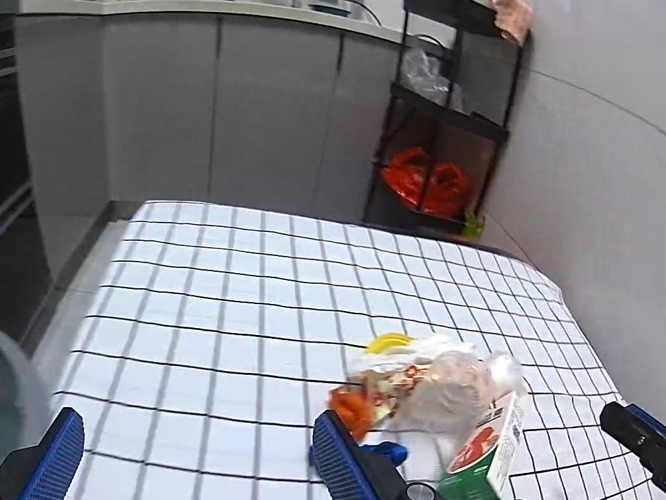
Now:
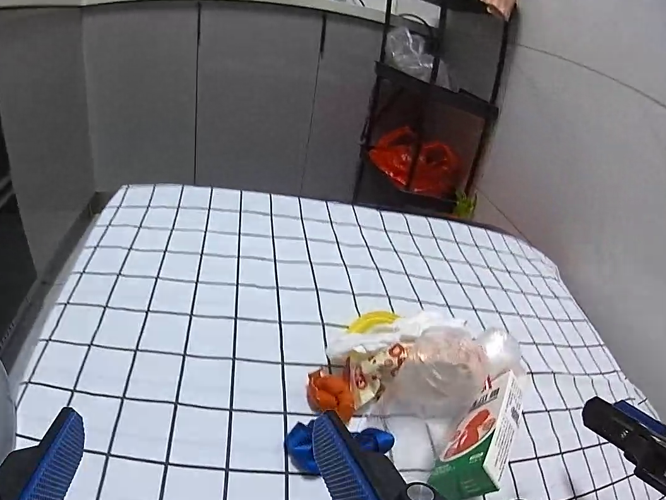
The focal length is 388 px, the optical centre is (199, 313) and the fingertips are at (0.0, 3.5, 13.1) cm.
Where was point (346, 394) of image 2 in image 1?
[364, 410]
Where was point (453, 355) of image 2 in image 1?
[462, 377]
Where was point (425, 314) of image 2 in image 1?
[437, 337]
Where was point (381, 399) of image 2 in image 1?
[396, 415]
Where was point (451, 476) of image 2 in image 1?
[456, 487]
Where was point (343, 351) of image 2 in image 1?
[362, 370]
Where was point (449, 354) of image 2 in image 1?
[459, 376]
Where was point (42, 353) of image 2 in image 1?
[76, 364]
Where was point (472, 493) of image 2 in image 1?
out of view
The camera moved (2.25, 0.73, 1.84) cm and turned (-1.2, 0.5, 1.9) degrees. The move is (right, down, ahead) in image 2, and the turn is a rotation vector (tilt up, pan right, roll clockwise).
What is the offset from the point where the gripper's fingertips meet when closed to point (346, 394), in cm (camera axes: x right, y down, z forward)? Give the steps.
Match in image 1: (364, 410)
Lens distortion: too large to triangulate
Depth ~ 25.3 cm
Right of the camera ~ 10.3 cm
Down from the camera ~ 5.6 cm
Offset = (right, down, depth) - fingertips = (10.3, 5.6, 25.3) - (0.0, 3.5, 13.1) = (10.3, 2.1, 12.2) cm
Between the fingers? no
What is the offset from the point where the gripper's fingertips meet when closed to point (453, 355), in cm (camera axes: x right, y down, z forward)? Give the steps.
Match in image 1: (462, 377)
Lens distortion: too large to triangulate
Depth ~ 22.3 cm
Right of the camera ~ 17.4 cm
Down from the camera ~ 2.9 cm
Offset = (right, down, depth) - fingertips = (17.4, 2.9, 22.3) - (0.0, 3.5, 13.1) = (17.4, -0.6, 9.2) cm
Between the fingers? no
